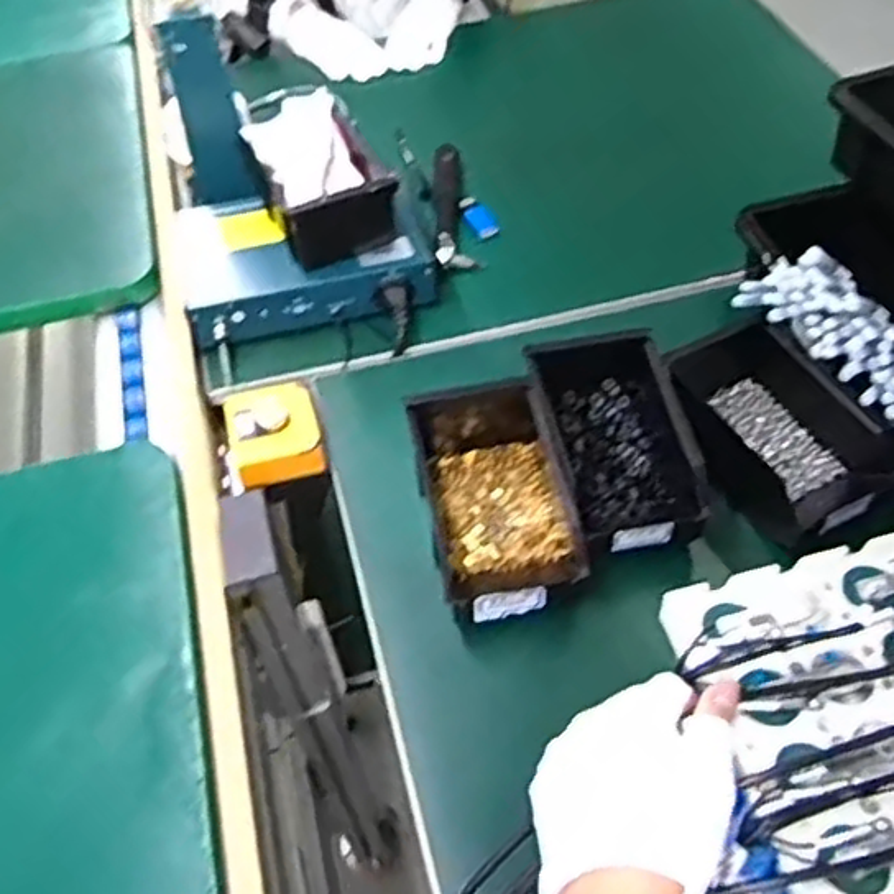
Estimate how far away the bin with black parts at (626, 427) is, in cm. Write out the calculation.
Edge pixels: (607, 335), (671, 539)
Physical size ≈ 17.0 cm
Size in the image = √((671 - 607)² + (539 - 335)²) = 214 px
Focal length ≈ 940 px
Distance from the camera = focal length · physical size / size in the image = 940 · 17.0 / 214 = 74.7 cm
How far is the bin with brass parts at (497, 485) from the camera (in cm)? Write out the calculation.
Edge pixels: (455, 389), (514, 616)
Physical size ≈ 18.2 cm
Size in the image = √((514 - 455)² + (616 - 389)²) = 235 px
Distance from the camera = focal length · physical size / size in the image = 940 · 18.2 / 235 = 72.8 cm
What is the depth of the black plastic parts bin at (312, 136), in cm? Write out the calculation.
Edge pixels: (290, 91), (359, 255)
Physical size ≈ 16.8 cm
Size in the image = √((359 - 290)² + (255 - 91)²) = 178 px
Distance from the camera = focal length · physical size / size in the image = 940 · 16.8 / 178 = 88.7 cm
